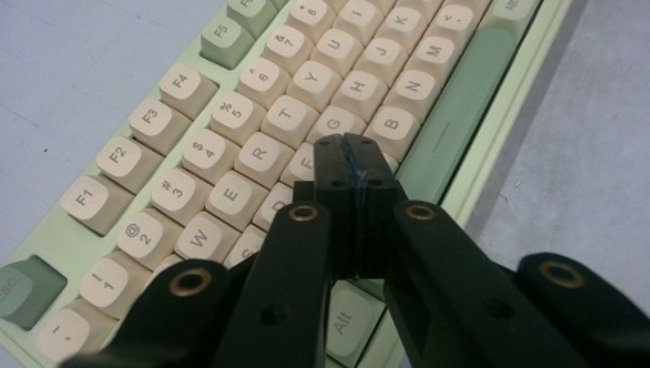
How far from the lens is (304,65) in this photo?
0.136 meters

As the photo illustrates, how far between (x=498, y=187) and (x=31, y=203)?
0.743 ft

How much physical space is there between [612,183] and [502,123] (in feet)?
0.173

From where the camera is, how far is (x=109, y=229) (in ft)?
0.410

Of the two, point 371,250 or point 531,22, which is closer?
point 371,250

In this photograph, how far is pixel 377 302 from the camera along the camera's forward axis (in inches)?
4.15

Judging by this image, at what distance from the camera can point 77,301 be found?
11.3cm

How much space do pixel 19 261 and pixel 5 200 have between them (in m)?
0.084

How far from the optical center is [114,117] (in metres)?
0.184

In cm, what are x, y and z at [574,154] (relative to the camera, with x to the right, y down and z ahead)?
(10.5, -1.3, 13.9)

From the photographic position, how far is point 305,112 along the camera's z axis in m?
0.129

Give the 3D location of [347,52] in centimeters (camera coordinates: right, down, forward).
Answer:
(0.9, -5.5, 13.8)

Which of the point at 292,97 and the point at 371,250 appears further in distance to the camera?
the point at 292,97

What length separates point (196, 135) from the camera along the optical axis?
0.415 feet

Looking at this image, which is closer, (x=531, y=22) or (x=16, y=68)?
(x=531, y=22)

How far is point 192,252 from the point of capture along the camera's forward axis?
11.4 cm

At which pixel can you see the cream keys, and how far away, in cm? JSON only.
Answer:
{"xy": [261, 154], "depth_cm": 12.5}

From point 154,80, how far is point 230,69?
0.238 ft
